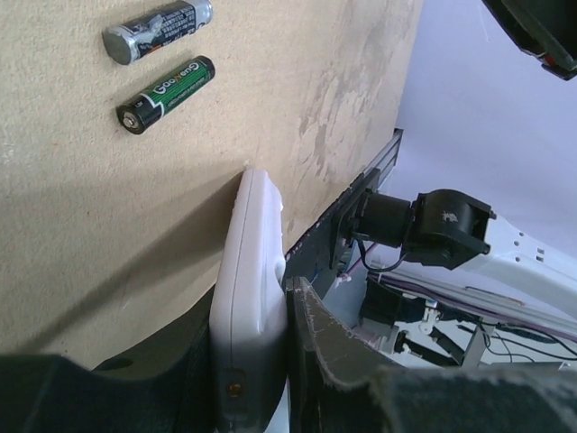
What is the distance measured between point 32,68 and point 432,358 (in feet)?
4.900

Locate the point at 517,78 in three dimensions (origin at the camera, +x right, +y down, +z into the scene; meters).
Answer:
(0.369, -0.221, 0.624)

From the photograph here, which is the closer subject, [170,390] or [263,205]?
[170,390]

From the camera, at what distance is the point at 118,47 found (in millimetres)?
109

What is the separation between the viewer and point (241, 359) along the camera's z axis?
9.8 cm

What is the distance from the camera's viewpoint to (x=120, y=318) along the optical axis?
0.490 feet

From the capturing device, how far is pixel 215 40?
0.157 m

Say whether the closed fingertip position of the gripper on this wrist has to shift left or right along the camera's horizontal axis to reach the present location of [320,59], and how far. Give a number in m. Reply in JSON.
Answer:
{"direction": "right", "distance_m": 0.032}

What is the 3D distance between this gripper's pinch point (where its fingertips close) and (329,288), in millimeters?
353

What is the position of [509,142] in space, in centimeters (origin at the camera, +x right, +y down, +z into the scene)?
(37.9, -12.6, 66.4)

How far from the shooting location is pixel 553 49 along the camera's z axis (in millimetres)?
219

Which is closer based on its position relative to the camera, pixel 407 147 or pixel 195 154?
pixel 195 154

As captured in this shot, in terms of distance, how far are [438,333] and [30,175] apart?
150.4 centimetres

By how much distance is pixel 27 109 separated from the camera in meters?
0.095

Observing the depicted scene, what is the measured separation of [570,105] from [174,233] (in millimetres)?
683

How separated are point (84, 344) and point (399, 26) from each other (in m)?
0.502

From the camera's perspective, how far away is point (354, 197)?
18.51 inches

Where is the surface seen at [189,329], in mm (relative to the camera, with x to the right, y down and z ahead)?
(-24, 28, 94)

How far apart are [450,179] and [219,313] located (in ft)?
2.341

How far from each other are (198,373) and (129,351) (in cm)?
1.5

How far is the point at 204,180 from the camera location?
17.8 cm

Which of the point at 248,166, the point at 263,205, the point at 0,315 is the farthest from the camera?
the point at 248,166

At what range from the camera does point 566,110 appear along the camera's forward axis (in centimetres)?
61.1

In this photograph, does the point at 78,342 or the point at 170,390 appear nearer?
the point at 170,390

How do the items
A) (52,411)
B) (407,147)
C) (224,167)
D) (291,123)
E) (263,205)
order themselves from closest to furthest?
(52,411)
(263,205)
(224,167)
(291,123)
(407,147)

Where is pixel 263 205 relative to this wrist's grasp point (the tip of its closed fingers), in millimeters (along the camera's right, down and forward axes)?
(-1, -30, 14)

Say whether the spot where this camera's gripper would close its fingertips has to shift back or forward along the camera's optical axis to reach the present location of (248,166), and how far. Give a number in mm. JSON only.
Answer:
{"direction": "forward", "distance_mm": 66}
